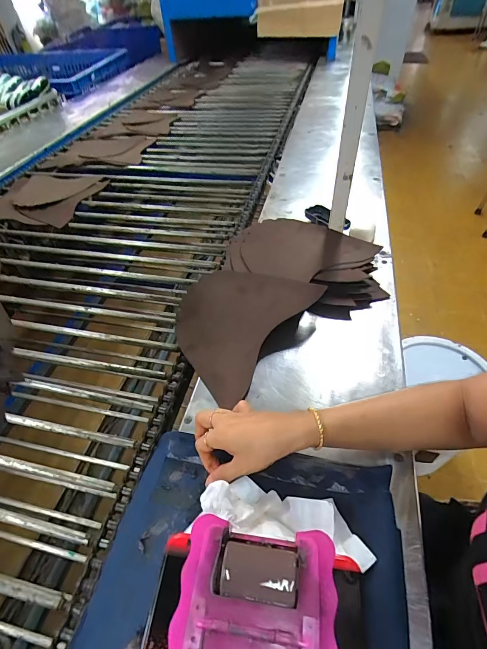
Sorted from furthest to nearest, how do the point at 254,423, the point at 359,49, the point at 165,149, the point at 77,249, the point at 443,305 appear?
the point at 443,305 > the point at 165,149 > the point at 77,249 > the point at 359,49 > the point at 254,423

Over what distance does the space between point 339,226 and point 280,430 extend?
0.458 metres

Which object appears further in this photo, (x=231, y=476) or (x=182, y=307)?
(x=182, y=307)

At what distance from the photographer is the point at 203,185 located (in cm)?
96.2

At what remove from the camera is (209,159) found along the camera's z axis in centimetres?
109.7

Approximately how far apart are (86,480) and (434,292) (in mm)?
1628

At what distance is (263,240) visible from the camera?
0.676 m

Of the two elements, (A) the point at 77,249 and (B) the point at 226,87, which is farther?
(B) the point at 226,87

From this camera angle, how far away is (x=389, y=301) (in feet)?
1.932

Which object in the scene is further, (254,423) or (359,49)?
(359,49)

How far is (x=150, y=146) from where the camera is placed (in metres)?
1.220

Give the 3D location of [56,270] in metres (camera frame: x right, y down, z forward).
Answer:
(-0.410, -0.118, 0.737)

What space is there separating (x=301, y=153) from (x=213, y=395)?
86.1 centimetres

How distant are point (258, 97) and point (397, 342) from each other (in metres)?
1.437

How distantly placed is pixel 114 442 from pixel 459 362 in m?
0.954

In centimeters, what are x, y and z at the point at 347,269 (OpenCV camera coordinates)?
(18.6, -9.9, 59.7)

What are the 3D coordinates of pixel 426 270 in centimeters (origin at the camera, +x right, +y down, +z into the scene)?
(88.8, -26.1, 162.8)

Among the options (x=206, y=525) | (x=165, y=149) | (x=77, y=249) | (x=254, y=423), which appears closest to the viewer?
(x=206, y=525)

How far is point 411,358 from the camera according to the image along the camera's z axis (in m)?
1.007

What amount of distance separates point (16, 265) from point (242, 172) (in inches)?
27.29

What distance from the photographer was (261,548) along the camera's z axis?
0.252 meters

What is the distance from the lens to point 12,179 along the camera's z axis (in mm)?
1068

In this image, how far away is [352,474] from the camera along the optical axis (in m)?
0.391
